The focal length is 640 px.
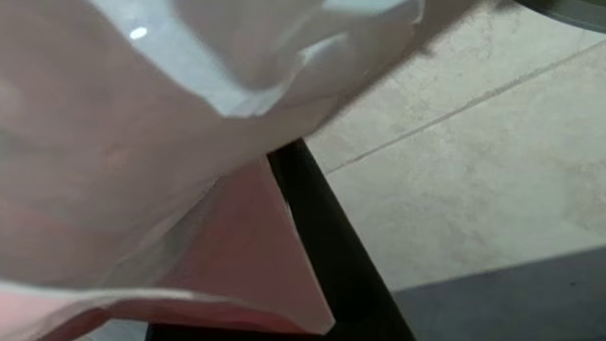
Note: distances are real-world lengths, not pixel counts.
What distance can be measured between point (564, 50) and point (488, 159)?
113 mm

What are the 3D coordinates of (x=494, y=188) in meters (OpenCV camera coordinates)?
(0.142, 0.013, 0.520)

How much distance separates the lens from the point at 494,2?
1.281 feet

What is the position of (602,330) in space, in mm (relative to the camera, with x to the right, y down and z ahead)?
(259, 140, 619)

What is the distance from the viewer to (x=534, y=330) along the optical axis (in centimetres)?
65.7

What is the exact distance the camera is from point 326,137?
535 millimetres

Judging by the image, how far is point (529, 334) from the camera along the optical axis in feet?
2.186

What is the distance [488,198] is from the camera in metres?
0.530

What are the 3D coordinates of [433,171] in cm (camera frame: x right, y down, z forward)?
(9.9, 0.1, 52.7)

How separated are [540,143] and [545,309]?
218 millimetres

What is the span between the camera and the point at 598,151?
18.08 inches

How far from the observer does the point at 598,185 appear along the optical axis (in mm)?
484

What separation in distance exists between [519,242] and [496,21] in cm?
22.6

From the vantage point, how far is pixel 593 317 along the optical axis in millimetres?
610

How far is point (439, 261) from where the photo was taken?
0.618 meters
